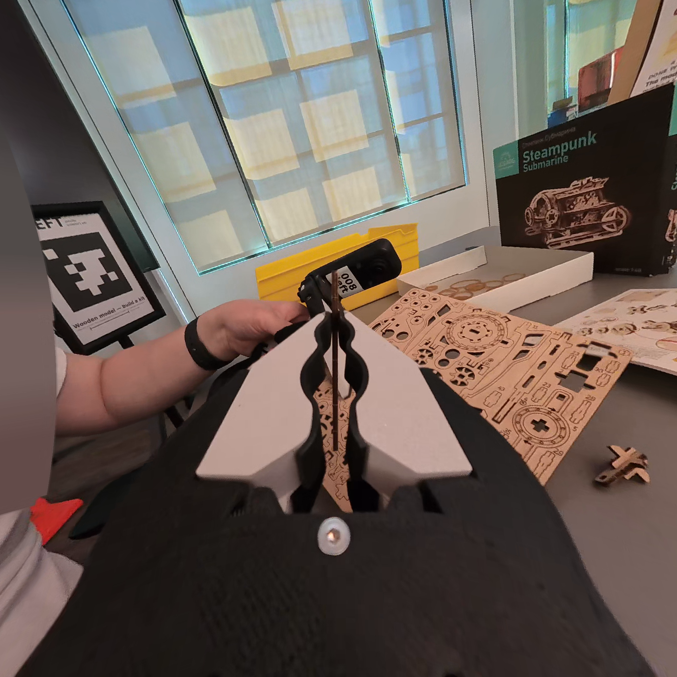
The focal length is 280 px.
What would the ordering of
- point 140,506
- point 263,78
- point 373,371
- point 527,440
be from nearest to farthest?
point 140,506, point 373,371, point 527,440, point 263,78

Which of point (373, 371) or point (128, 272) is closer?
point (373, 371)

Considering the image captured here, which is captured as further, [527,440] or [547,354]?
[547,354]

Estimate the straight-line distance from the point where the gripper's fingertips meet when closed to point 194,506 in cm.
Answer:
11.0

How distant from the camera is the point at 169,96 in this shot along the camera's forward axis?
2.22 metres

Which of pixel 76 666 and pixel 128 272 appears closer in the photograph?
pixel 76 666

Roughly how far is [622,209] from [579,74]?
4.00m

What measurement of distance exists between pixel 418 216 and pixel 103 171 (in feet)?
8.78

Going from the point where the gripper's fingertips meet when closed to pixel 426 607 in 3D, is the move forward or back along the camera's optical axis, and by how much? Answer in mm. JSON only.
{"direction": "back", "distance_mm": 111}

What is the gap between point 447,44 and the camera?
2685 millimetres

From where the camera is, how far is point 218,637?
1.56 inches

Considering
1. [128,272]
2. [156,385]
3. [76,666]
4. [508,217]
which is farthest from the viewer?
[128,272]

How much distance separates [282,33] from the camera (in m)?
2.31

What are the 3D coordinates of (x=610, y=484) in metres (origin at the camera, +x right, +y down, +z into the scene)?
(0.136, 0.073, 0.143)

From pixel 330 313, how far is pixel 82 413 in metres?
0.41

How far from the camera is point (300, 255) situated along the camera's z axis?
0.63 meters

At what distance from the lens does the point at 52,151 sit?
1.01 meters

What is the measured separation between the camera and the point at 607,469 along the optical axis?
149 mm

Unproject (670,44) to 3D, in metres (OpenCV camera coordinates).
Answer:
(0.346, -0.306, 0.296)

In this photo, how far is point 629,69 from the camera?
0.33 m

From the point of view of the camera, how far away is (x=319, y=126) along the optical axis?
2.58 m

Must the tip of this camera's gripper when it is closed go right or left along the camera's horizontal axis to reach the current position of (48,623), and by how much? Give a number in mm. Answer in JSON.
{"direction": "left", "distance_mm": 206}

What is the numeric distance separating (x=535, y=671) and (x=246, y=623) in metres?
0.04

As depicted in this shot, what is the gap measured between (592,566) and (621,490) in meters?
0.04

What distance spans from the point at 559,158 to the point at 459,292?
0.18 meters

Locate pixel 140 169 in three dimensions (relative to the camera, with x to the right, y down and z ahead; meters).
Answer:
(-1.577, -1.344, 2.262)

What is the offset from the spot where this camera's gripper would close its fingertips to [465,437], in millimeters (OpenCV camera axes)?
(34, 38, -81)
